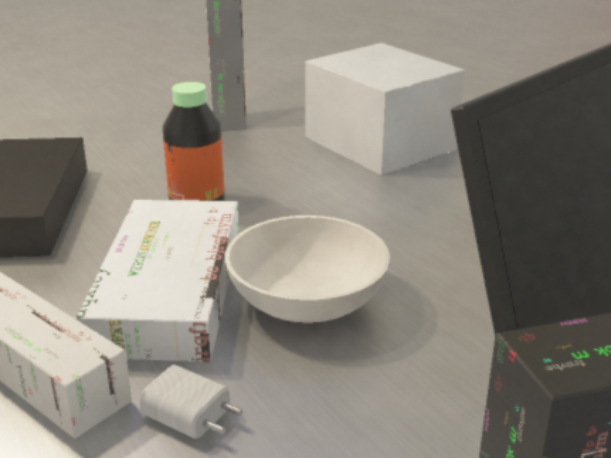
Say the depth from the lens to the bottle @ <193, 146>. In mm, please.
About 718 mm.
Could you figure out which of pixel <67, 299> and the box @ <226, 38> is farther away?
The box @ <226, 38>.
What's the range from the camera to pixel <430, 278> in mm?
About 660 mm.
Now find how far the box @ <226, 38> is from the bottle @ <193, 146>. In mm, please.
About 219 mm.
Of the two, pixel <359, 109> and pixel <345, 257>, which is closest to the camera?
Pixel <345, 257>.
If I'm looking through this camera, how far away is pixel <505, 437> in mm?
About 290 mm.
